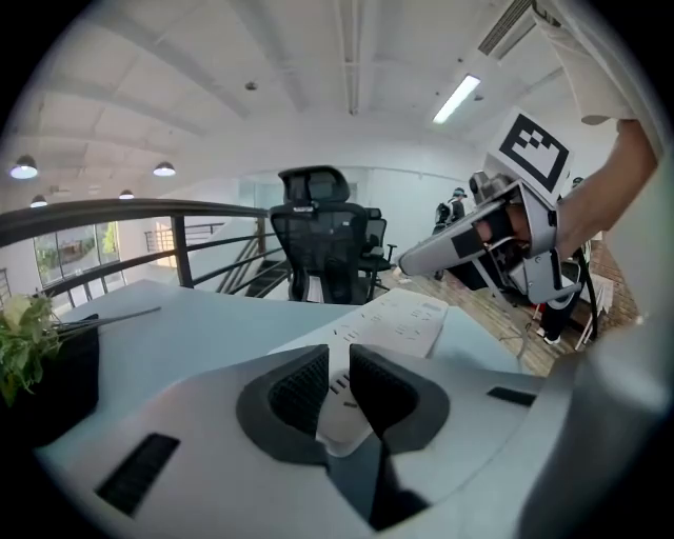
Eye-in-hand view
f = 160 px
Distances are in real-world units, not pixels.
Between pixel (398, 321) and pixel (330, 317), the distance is 11cm.
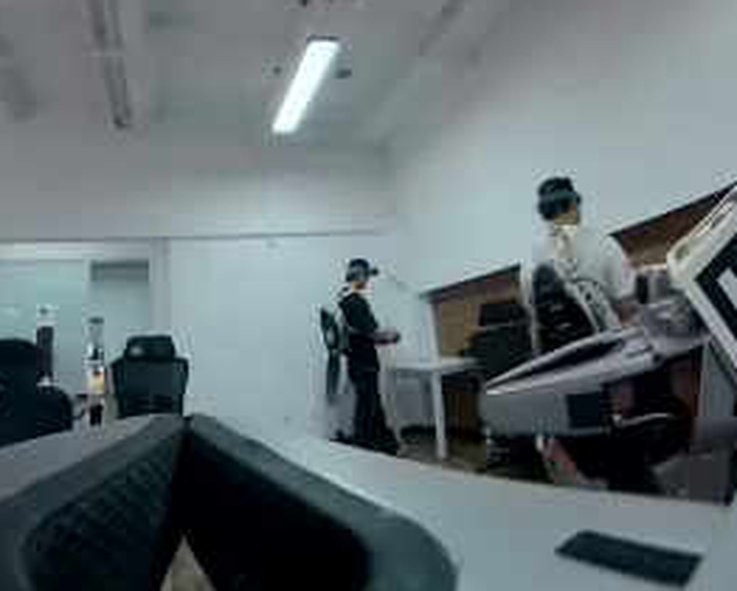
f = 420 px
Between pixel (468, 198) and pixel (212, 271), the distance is 245cm.
